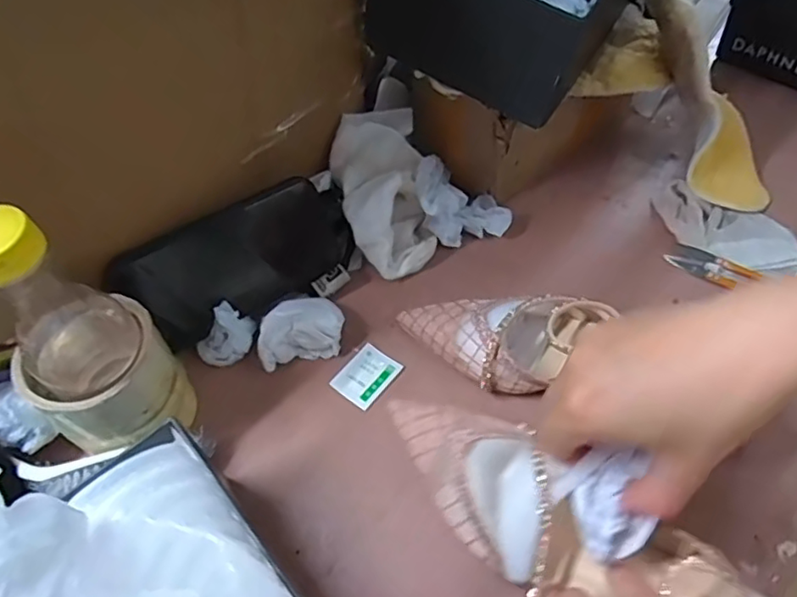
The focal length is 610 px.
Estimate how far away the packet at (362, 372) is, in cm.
45.0
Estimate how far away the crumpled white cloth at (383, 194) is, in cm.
51.0
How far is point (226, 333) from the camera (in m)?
0.442
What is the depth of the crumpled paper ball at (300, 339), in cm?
46.1
